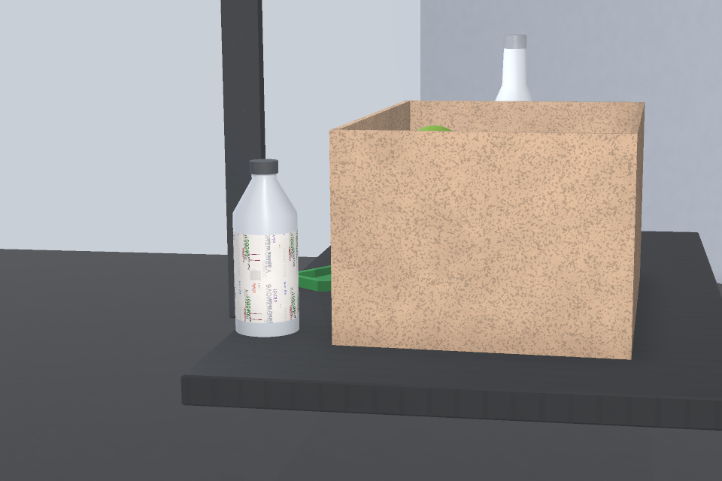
Who's farther from the camera here, the spot at <259, 387> or the spot at <450, 425>?

the spot at <450, 425>

distance camera the spot at <666, 106>
In meters, please.

5.75 m

What distance is the spot at <392, 125> from the camera at, in meters?

1.60 m

Looking at this photo, would you say the bottle at pixel <265, 256> is nearer to the camera than the spot at <10, 253>? Answer yes or no.

yes

Say how far the spot at <392, 125> is from the bottle at pixel <265, 256>. In meters, please.

0.30 m

So how far away from us is the spot at <622, 234> in this picture, in meters?

1.28 m

